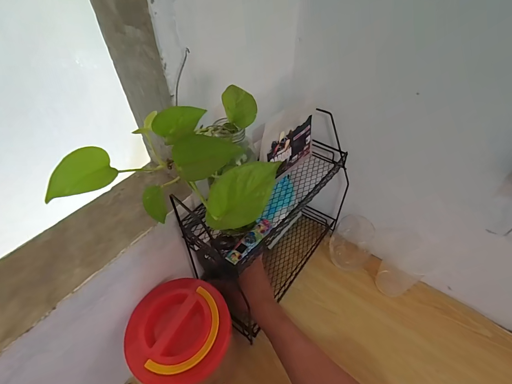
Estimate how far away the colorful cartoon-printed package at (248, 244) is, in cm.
39.2
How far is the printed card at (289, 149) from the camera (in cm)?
46.9
